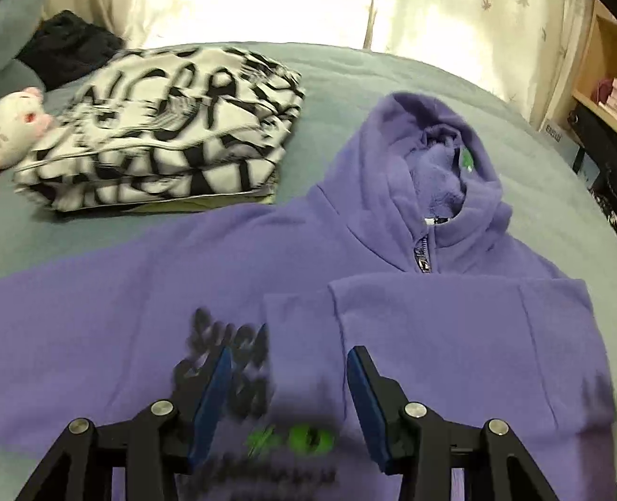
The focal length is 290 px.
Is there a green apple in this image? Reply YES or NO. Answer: NO.
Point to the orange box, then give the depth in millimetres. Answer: Orange box not found.
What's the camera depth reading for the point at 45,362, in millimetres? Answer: 129
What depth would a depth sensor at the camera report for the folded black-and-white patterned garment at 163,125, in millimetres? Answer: 242
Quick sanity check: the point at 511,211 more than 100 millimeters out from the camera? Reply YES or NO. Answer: YES.
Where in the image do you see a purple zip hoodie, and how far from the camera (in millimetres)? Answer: 50,328, 150 millimeters
